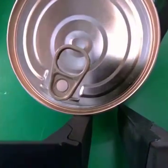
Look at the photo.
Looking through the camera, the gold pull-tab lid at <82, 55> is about 4.1 inches away.
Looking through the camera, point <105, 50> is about 4.0 inches away.
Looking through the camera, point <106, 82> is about 4.0 inches away.
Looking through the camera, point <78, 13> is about 4.2 inches away.
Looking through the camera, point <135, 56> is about 3.9 inches away.
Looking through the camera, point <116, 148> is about 4.3 inches away.
